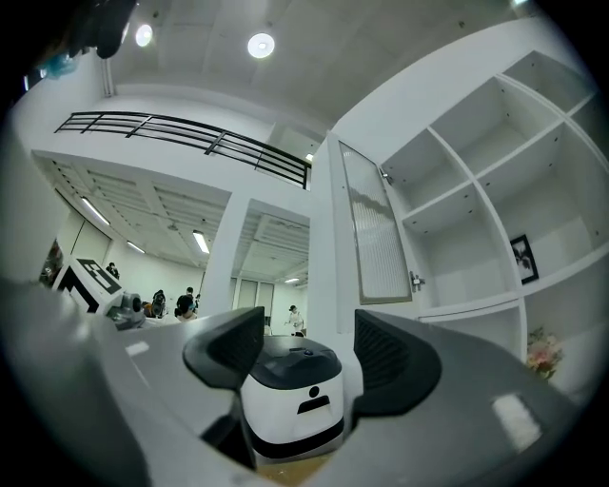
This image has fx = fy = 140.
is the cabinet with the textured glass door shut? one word No
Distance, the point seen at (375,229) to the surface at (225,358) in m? approx 0.38 m
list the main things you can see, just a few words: gripper fingers, white and black appliance, shelves, glass cabinet door, railing, people, ceiling lights
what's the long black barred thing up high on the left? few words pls a balcony railing
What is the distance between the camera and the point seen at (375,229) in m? The depth is 0.35 m.
